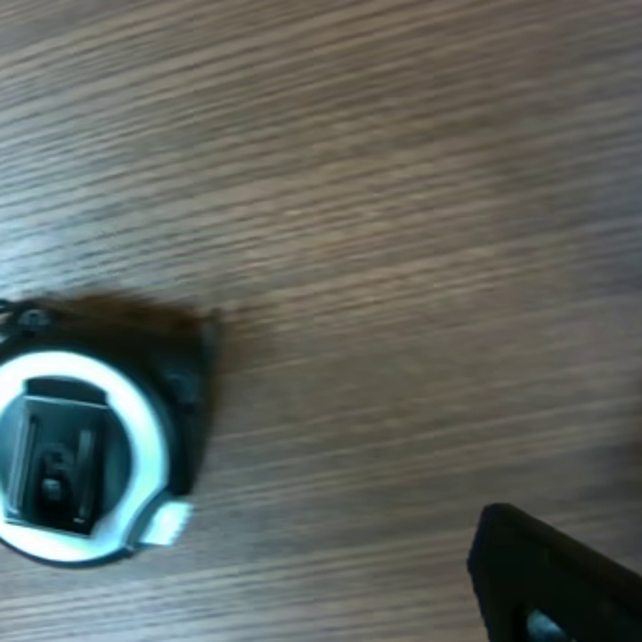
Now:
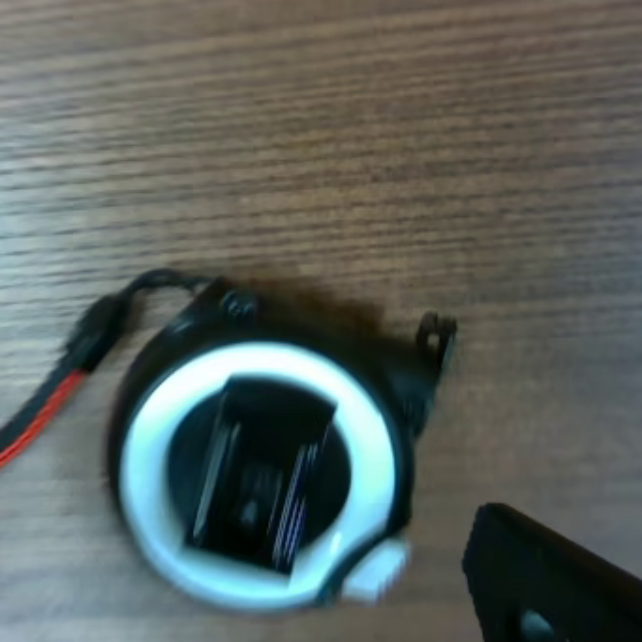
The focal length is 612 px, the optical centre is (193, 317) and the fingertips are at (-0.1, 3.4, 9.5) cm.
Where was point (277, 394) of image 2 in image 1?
[64, 390]
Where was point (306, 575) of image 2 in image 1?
[110, 533]
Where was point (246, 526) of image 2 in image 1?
[54, 500]
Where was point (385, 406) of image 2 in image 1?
[152, 389]
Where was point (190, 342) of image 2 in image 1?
out of view
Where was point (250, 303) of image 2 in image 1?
[47, 318]
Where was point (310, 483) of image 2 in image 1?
[92, 458]
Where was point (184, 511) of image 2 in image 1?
[7, 494]
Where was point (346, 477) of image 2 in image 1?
[128, 451]
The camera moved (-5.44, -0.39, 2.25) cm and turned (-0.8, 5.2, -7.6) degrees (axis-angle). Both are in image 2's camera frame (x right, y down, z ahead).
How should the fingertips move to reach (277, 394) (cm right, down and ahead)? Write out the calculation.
In image 1: (64, 390)
Lens distortion: small
Without the rotation = (64, 390) rotated by (0.8, -5.2, 7.6) degrees = (-3, 361)
Parallax in x = -3 - 277 = -280 px
Pixels from centre = -3 - 193 = -196 px
Depth = (focal length * move right - pixels from centre * move ahead) / parallax = (612 * (-5.44) - (-196) * 2.25) / (-280) = (-3329.28 - (-441)) / (-280) = -2888.28 / (-280) = 10.3 cm
Right of the camera = (x - centre x) * depth / focal length = (277 - 193) * 10.3 / 612 = 1.4 cm
Down from the camera = (y - centre y) * depth / focal length = (394 - 317) * 10.3 / 612 = 1.3 cm
From the fingertips = (right, down, depth) - fingertips = (1.4, 1.3, 10.3) - (-0.1, 3.4, 9.5) = (1.5, -2.1, 0.8) cm
Is that point where the fingertips would close? no
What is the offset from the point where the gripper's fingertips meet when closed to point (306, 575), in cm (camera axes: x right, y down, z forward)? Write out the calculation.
In image 1: (110, 533)
Lens distortion: small
Without the rotation = (110, 533) rotated by (0.8, -5.2, 7.6) degrees = (25, 511)
Parallax in x = 25 - 306 = -281 px
Pixels from centre = 25 - 193 = -168 px
Depth = (focal length * move right - pixels from centre * move ahead) / parallax = (612 * (-5.44) - (-168) * 2.25) / (-281) = (-3329.28 - (-378)) / (-281) = -2951.28 / (-281) = 10.5 cm
Right of the camera = (x - centre x) * depth / focal length = (306 - 193) * 10.5 / 612 = 1.9 cm
Down from the camera = (y - centre y) * depth / focal length = (575 - 317) * 10.5 / 612 = 4.4 cm
From the fingertips = (right, down, depth) - fingertips = (1.9, 4.4, 10.5) - (-0.1, 3.4, 9.5) = (2.0, 1.0, 1.0) cm
Is that point where the fingertips would close? maybe
